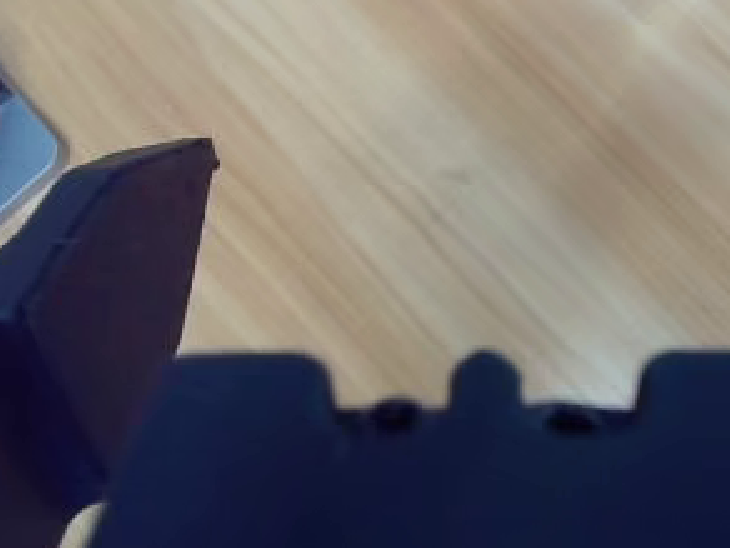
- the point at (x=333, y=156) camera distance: 13.1 inches
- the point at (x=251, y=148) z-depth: 13.4 inches
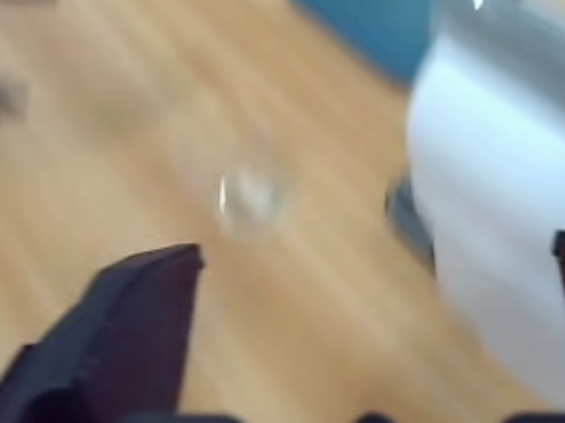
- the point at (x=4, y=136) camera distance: 26.1 inches
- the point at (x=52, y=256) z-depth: 21.8 inches
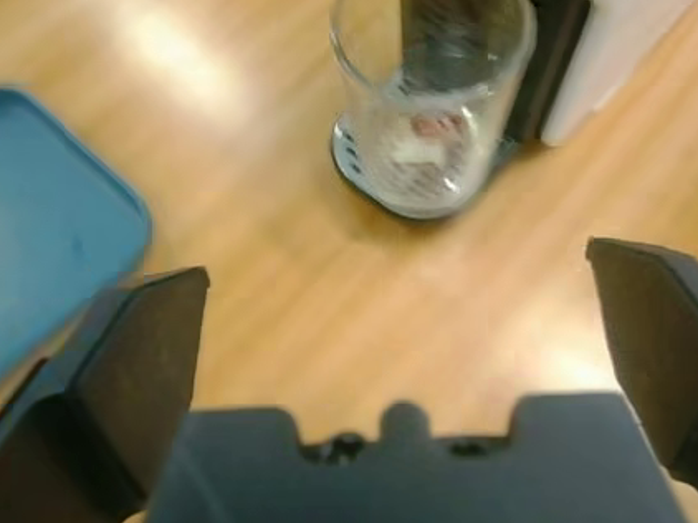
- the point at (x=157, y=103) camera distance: 12.7 inches
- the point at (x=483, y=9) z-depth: 8.0 inches
